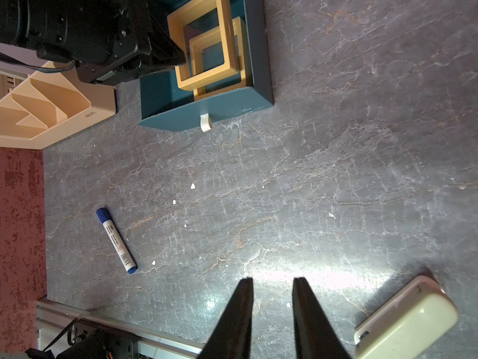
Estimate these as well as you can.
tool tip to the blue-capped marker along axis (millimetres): 228
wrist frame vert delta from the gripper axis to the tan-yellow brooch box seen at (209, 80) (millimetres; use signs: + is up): +75
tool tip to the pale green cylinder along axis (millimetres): 46
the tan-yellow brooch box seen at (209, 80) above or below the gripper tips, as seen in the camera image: above
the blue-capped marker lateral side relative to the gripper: left
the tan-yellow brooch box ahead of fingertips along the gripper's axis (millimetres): 223
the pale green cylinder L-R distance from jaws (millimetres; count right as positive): +123
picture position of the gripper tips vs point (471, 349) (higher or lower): higher
